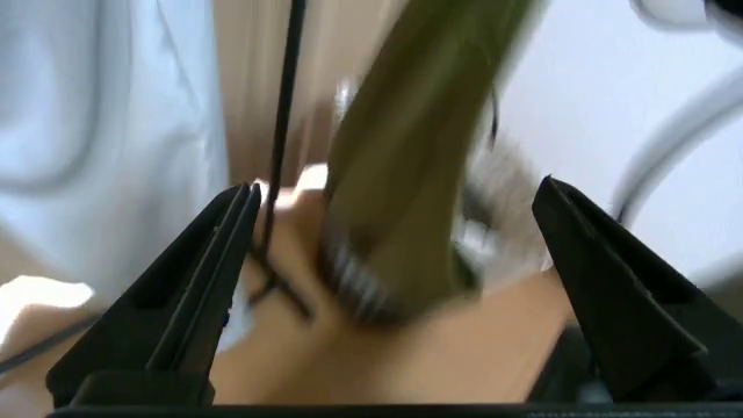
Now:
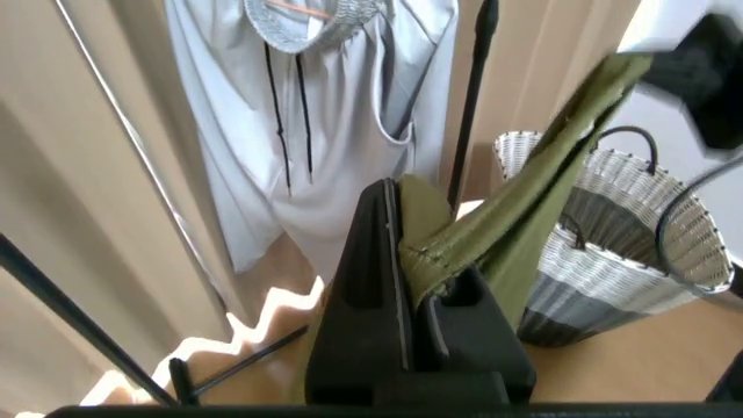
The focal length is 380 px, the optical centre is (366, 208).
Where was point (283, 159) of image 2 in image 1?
out of view
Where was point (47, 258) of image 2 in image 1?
out of view
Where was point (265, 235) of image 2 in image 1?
out of view
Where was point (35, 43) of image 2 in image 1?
out of view
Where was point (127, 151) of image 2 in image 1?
out of view
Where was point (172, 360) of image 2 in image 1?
out of view
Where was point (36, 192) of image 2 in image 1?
out of view
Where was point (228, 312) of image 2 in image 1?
out of view
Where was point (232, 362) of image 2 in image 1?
out of view
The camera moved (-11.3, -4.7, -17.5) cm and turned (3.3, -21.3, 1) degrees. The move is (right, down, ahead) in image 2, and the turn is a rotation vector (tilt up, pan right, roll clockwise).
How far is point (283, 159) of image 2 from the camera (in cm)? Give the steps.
In image 1: out of view, so can't triangulate
Depth by eye ≈ 59.3 cm
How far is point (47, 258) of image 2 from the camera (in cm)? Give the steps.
In image 1: out of view, so can't triangulate
Depth by eye ≈ 62.0 cm
